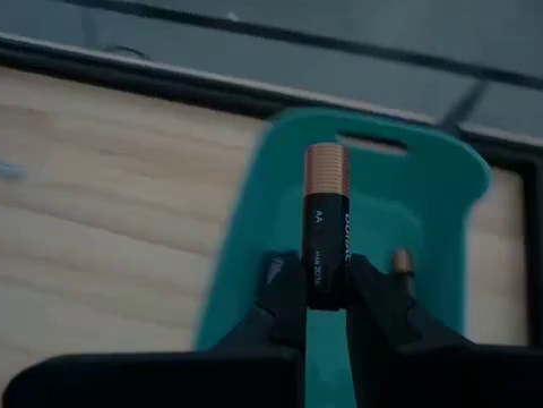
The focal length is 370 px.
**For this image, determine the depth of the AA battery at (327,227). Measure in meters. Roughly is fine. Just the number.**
0.10

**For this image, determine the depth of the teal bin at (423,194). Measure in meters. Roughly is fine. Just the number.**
0.27

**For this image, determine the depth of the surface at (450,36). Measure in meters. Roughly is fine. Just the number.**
1.50

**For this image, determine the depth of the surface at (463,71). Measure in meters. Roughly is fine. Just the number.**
1.42

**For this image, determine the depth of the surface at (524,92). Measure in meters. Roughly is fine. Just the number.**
1.37

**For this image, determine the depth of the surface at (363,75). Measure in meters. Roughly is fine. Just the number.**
1.42

